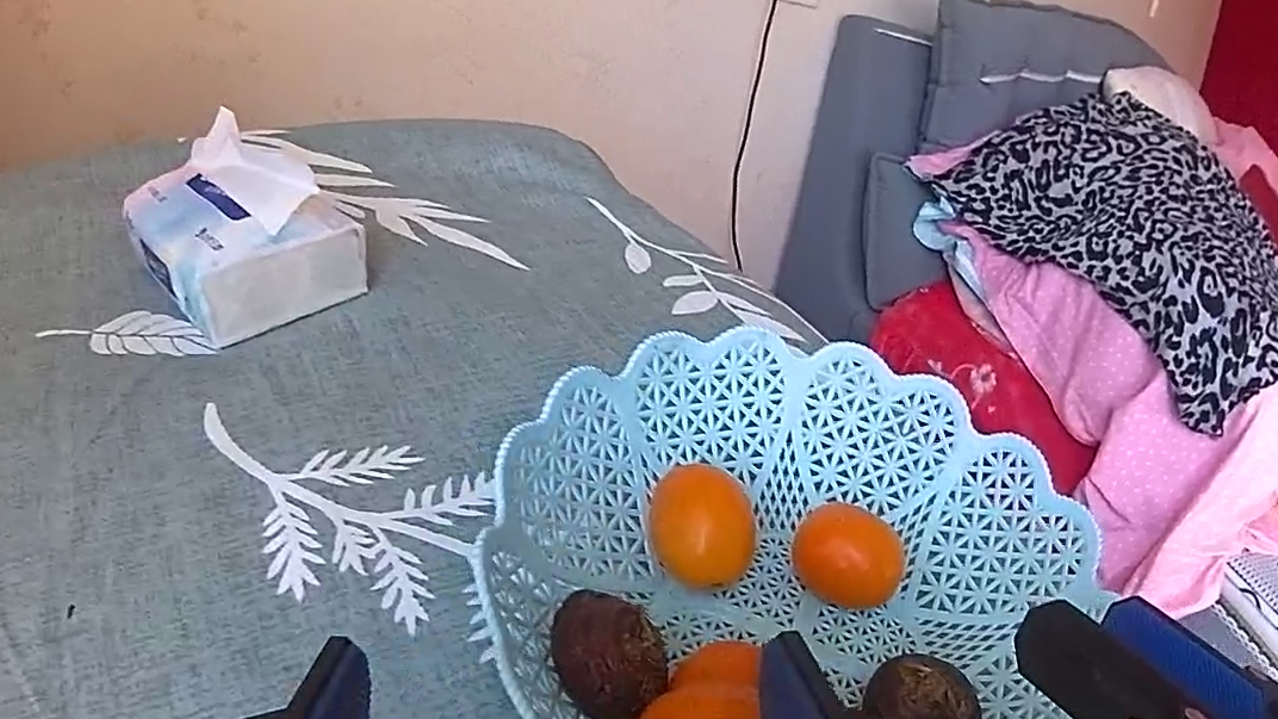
1. Please work out how wide the orange at (700, 522) is.
A) 0.144 metres B) 0.018 metres C) 0.072 metres D) 0.036 metres
D) 0.036 metres
2. I need to know which is nearer the camera, the orange at (700, 522) or the tissue box at (236, 280).
A) the orange B) the tissue box
A) the orange
3. What distance separates the basket at (819, 426) from the dark fruit at (607, 651)?
A) 0.034 metres B) 0.055 metres C) 0.147 metres D) 0.090 metres
C) 0.147 metres
